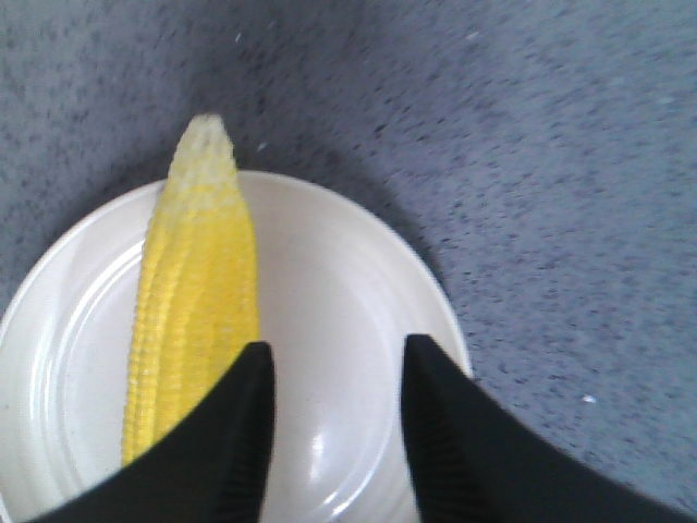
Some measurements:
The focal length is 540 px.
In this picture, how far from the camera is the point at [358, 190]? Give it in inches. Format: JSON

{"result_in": 9.2}

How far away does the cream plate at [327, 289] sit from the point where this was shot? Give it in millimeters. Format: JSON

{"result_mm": 226}

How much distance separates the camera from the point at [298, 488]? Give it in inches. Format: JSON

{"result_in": 9.1}

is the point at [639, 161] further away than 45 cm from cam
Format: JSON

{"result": false}

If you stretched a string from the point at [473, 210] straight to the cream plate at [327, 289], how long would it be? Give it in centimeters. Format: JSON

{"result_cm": 7.3}

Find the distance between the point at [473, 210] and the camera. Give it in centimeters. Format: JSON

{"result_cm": 23.5}

